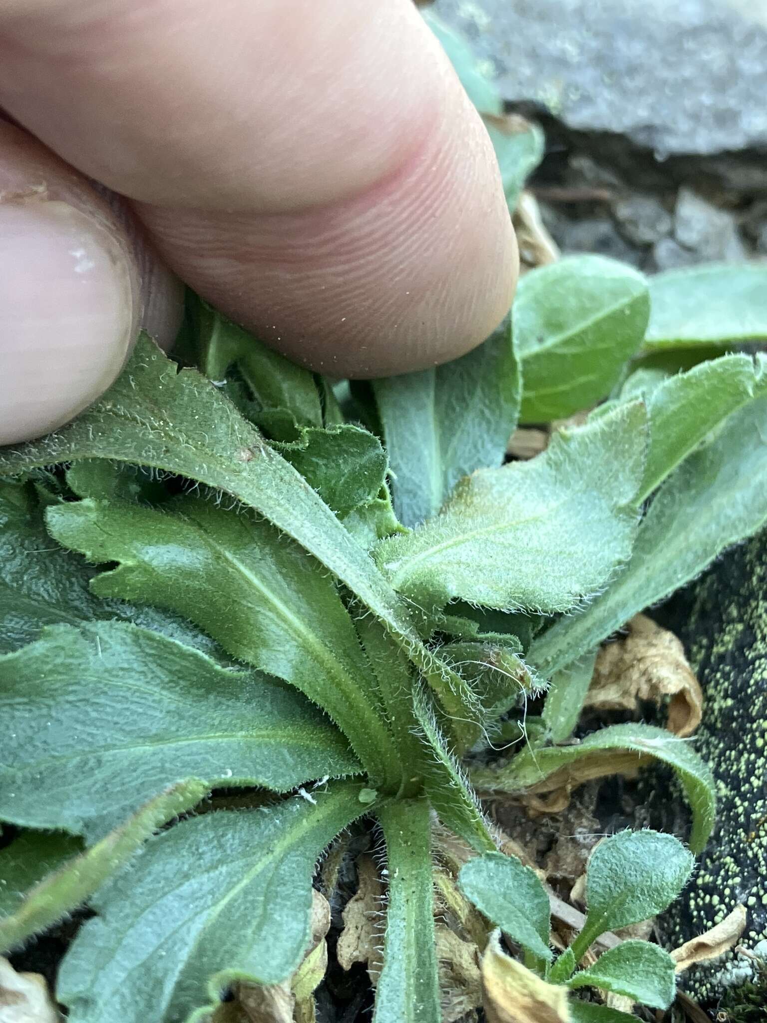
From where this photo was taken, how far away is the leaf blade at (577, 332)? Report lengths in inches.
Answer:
It's 3.3 in away.
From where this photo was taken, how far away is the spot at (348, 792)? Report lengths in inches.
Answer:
It's 2.8 in away.
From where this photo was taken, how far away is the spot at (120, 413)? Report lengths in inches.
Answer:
It's 2.7 in away.
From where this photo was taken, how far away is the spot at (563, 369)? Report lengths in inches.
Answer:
It's 3.3 in away.
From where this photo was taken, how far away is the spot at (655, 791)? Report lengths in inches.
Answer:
It's 2.9 in away.
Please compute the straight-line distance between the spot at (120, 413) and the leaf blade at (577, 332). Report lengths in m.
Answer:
~0.030 m
